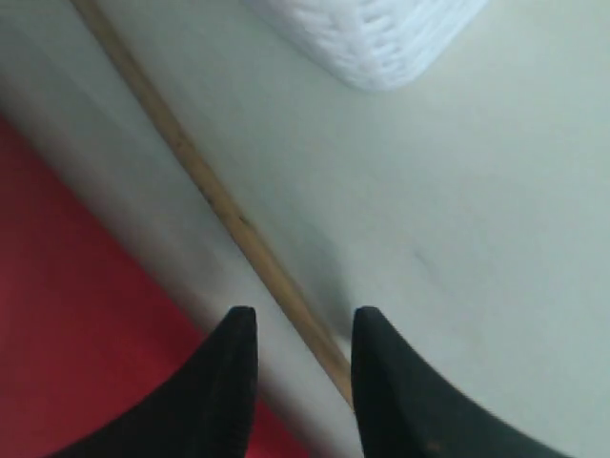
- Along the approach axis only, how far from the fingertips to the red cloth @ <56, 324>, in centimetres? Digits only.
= 3.0
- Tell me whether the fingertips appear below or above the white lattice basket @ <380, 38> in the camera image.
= Below
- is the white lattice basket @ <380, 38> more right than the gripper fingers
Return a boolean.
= True
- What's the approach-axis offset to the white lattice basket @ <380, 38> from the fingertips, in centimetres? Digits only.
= 1.2
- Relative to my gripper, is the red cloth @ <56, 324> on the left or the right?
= left
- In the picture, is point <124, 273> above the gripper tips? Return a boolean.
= True
